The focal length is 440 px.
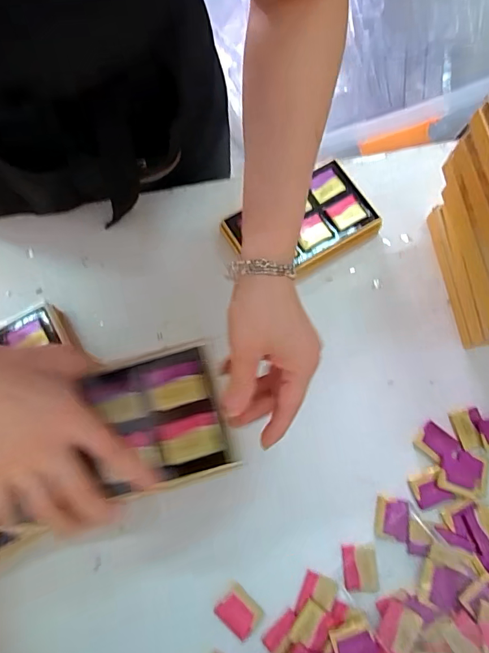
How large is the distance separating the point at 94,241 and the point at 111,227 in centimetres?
2.8

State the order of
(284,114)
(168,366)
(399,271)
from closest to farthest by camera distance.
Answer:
(284,114) → (168,366) → (399,271)

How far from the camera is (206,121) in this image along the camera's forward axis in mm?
538

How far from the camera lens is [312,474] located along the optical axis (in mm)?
482

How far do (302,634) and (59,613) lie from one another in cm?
23.6

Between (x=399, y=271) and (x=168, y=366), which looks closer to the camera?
(x=168, y=366)

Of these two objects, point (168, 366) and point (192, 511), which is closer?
point (168, 366)

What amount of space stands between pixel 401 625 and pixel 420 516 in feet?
0.324

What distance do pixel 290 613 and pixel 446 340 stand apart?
1.083ft

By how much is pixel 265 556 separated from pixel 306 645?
82 mm

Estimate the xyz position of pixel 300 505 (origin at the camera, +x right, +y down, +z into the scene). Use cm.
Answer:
(6.0, 19.1, 47.3)

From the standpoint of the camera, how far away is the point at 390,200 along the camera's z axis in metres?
0.561

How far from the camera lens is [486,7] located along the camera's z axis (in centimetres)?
72.0

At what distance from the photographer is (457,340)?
0.508 metres

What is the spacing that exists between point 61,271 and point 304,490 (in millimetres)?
387

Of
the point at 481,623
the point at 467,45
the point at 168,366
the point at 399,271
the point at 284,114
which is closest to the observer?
the point at 284,114

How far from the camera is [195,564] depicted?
0.454 meters

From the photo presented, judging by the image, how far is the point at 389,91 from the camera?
0.706 m

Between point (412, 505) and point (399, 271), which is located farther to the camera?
point (399, 271)

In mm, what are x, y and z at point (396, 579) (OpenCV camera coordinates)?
(151, 250, 439)

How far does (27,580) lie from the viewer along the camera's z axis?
17.55 inches

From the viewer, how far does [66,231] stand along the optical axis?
549 mm

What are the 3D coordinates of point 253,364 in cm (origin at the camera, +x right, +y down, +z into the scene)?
(0.7, 2.7, 31.8)
